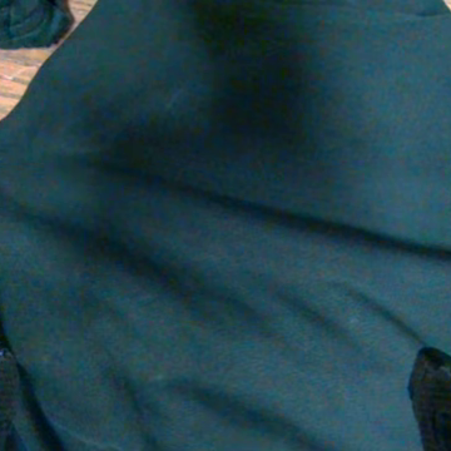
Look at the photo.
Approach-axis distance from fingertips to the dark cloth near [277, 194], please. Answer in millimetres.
About 134 millimetres.

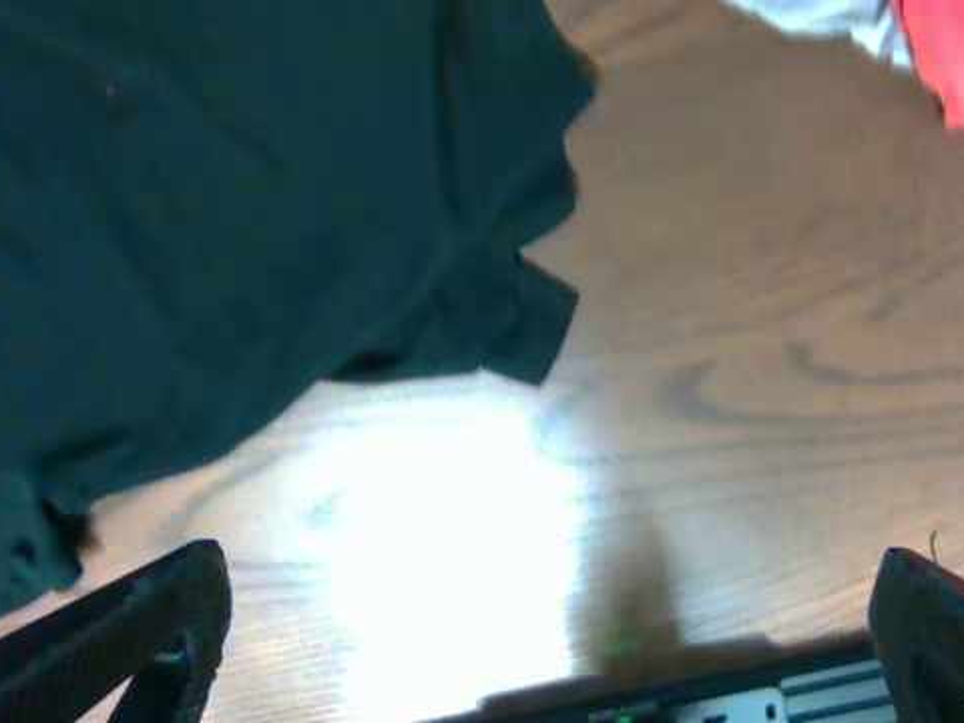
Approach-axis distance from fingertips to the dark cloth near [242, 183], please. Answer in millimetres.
About 311 millimetres.

